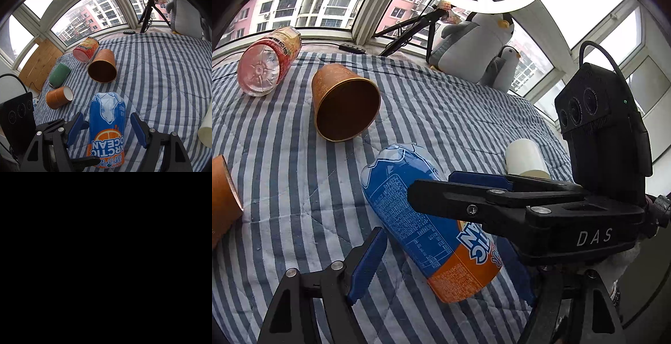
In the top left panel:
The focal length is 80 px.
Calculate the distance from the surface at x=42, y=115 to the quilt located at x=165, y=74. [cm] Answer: 56.9 cm.
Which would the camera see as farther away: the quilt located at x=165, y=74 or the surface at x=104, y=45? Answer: The surface at x=104, y=45.
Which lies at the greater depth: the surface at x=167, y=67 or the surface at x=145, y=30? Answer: The surface at x=145, y=30.
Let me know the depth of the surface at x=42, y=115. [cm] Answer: 34.4 cm.
